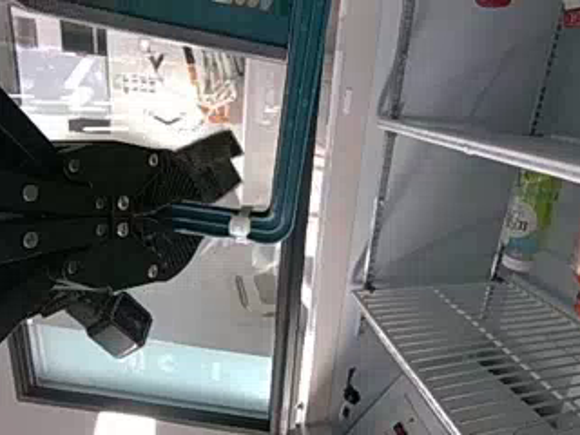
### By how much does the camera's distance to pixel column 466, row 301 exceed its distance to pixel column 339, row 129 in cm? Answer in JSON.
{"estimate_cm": 14}

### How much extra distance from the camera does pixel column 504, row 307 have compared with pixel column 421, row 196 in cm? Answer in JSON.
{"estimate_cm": 10}

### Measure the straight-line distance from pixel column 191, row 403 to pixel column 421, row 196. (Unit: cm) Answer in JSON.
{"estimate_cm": 67}

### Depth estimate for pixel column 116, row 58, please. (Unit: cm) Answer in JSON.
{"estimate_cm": 66}

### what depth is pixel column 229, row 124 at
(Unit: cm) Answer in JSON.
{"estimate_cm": 69}

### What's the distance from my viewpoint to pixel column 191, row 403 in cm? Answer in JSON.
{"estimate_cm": 88}

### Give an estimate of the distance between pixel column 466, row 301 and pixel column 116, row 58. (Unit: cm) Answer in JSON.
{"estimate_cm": 74}

